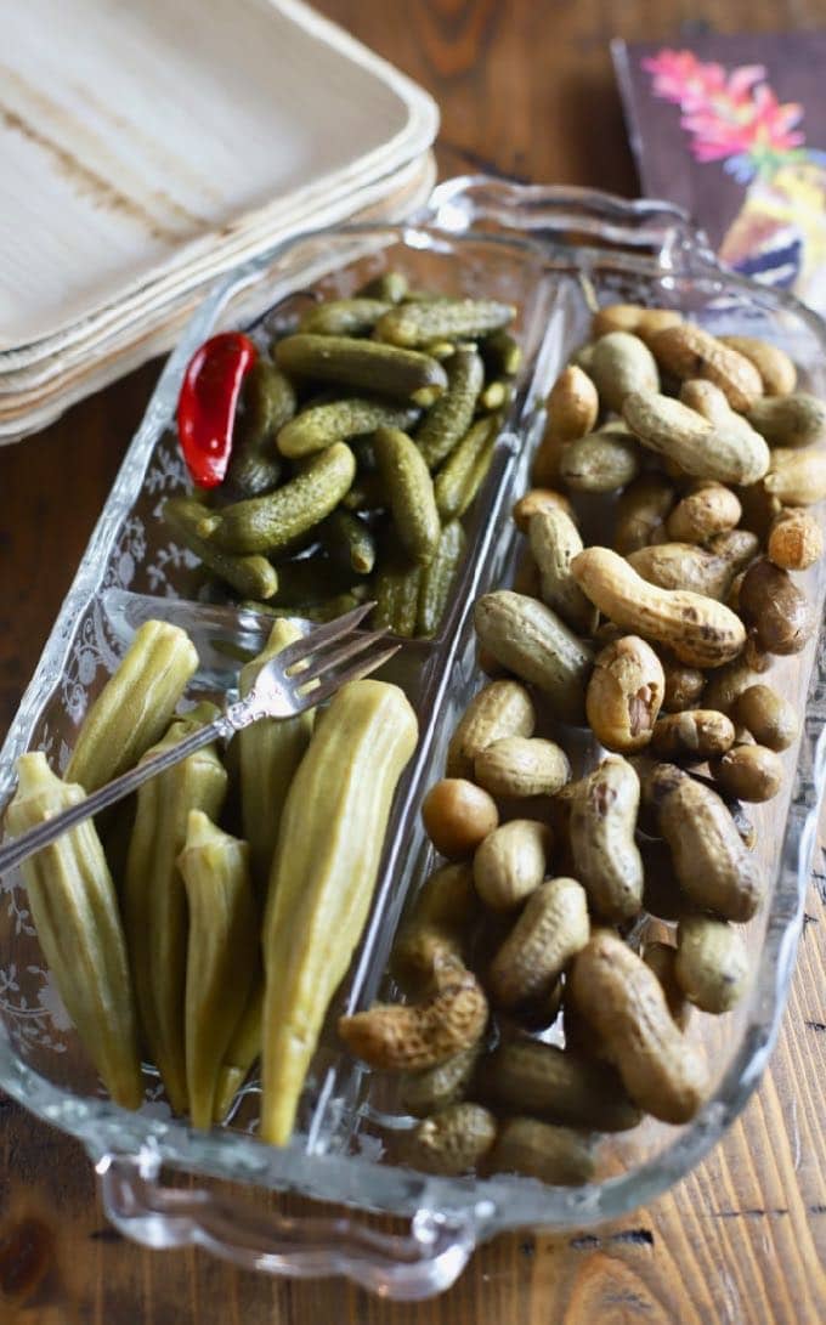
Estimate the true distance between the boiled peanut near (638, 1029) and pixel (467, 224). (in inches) Approximately 11.7 inches.
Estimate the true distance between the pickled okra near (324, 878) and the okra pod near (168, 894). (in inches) Approximately 1.4 inches.
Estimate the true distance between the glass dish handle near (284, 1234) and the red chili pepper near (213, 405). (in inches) Approximately 9.0 inches.
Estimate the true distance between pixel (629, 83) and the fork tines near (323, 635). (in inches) Approximately 12.2 inches.
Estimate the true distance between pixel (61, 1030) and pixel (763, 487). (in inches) Approximately 8.5 inches.
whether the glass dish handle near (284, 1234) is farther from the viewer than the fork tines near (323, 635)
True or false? False.
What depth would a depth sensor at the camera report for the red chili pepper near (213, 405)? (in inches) Approximately 21.5 inches.
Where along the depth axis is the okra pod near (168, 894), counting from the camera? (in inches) Approximately 17.9 inches.
